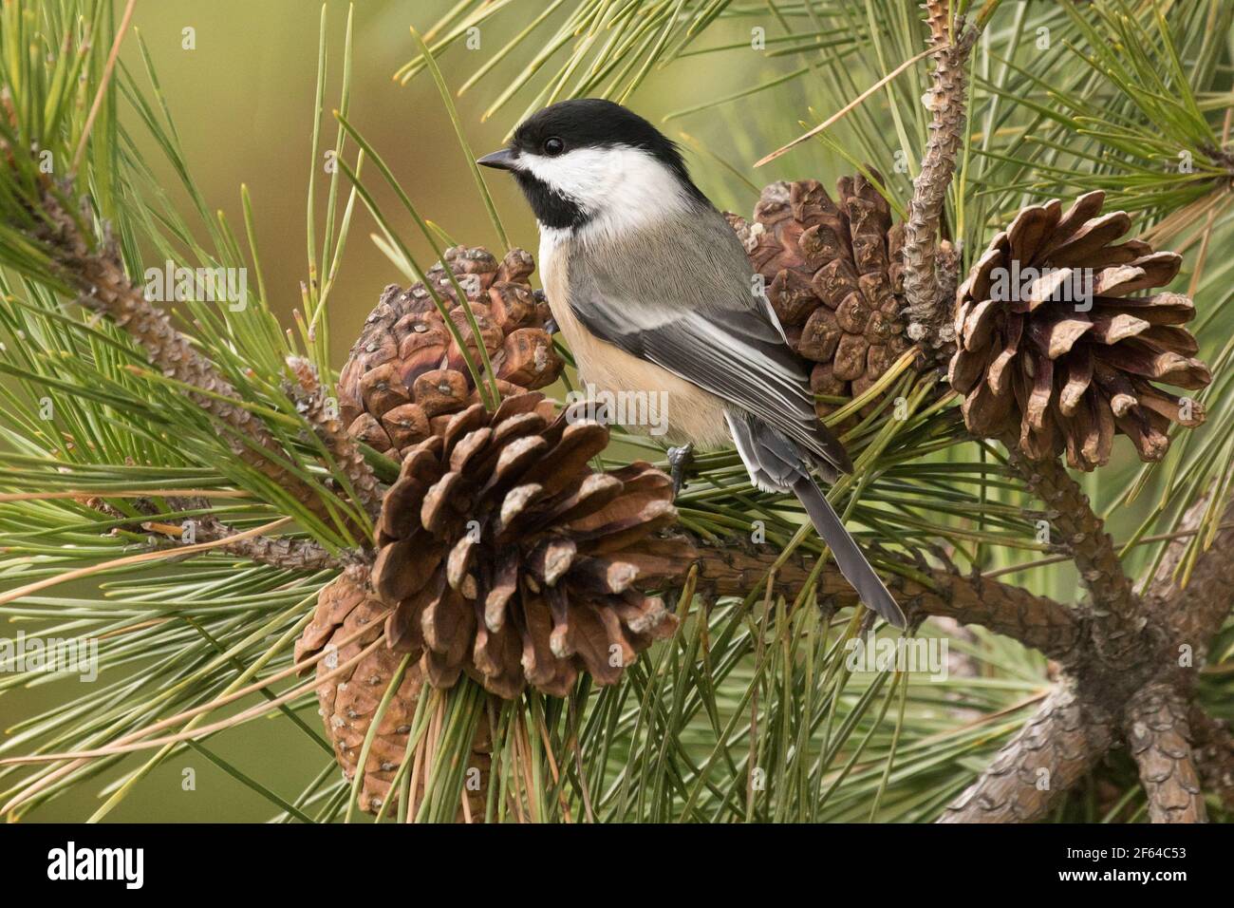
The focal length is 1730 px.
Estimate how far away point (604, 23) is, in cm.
29.0
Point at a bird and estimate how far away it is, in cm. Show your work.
Pixel: (673, 309)
Endpoints: (535, 113), (899, 624)
Apparent span = sqrt((899 - 535)^2 + (624 - 113)^2) = 627 px
True span: about 14.1 cm
Depth = focal length * true span / apparent span = 1730 * 14.1 / 627 = 38.9 cm
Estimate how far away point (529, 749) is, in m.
0.267
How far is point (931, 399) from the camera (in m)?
0.302
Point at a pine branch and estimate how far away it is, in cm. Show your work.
Pixel: (912, 596)
Endpoints: (690, 556), (1078, 627)
Apparent span = sqrt((1078 - 690)^2 + (627 - 556)^2) = 394 px
True span: about 7.0 cm
Depth = focal length * true span / apparent span = 1730 * 7.0 / 394 = 30.7 cm
